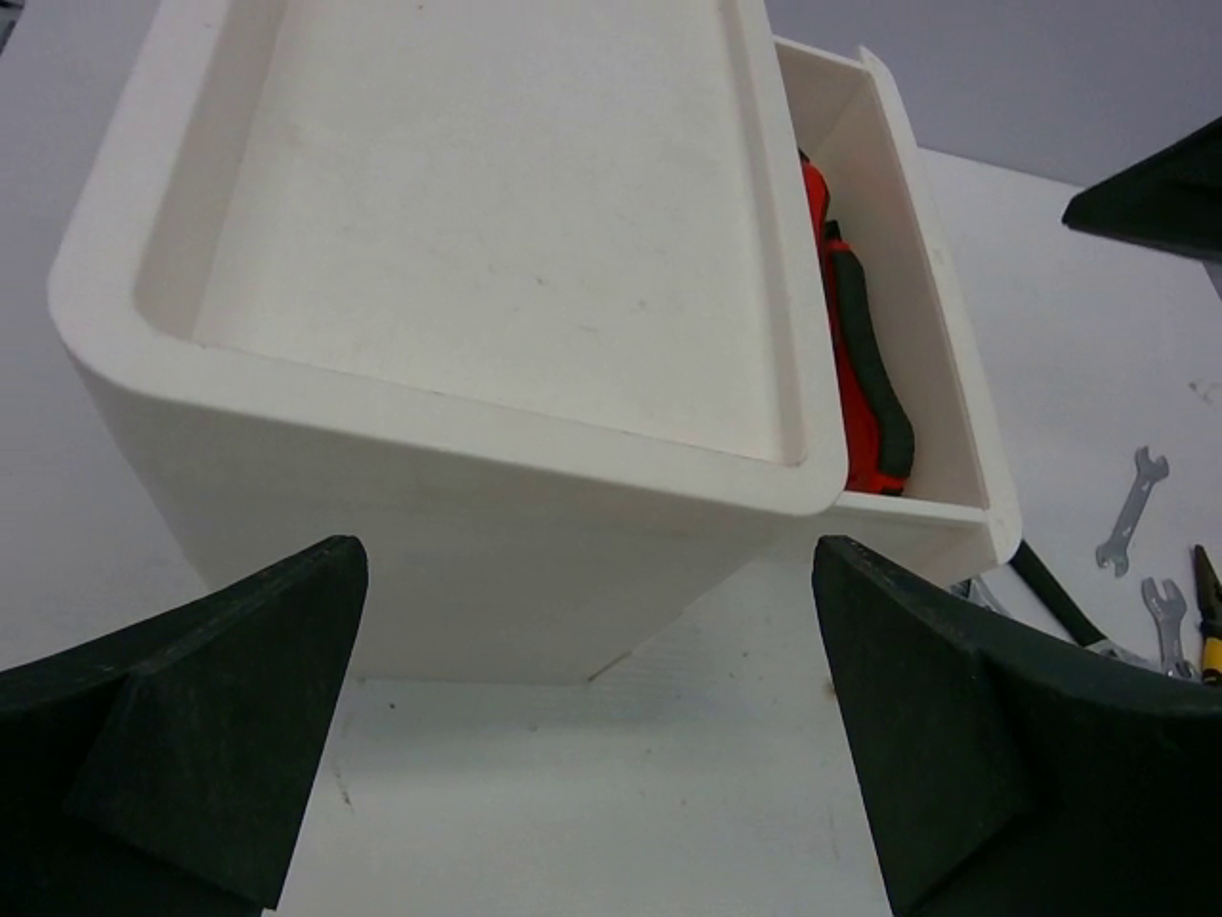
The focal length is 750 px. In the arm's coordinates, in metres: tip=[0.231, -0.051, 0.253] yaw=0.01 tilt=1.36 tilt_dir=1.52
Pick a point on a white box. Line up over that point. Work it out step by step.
White box: pixel (440, 281)
Spot straight below the gripper: (461, 729)
Offset right in the image: about -0.035 m
Offset up in the image: about 0.086 m
Image right, in the arm's axes = (cos(yaw), sin(yaw)) = (cos(0.01), sin(0.01)) = (1.000, 0.010)
Image up, in the arm's axes = (-sin(yaw), cos(yaw)) = (-0.010, 1.000)
Move = offset right * image right + offset up * image up = -0.035 * (1.000, 0.010) + 0.086 * (-0.010, 1.000) = (-0.036, 0.086) m
Goal = tip + move = (0.231, -0.051) + (-0.036, 0.086) = (0.195, 0.035) m
Distance to move = sqrt((-0.036)^2 + 0.086^2) = 0.093 m
Lined up already (within 0.02 m)? 0.093 >= 0.02, so no
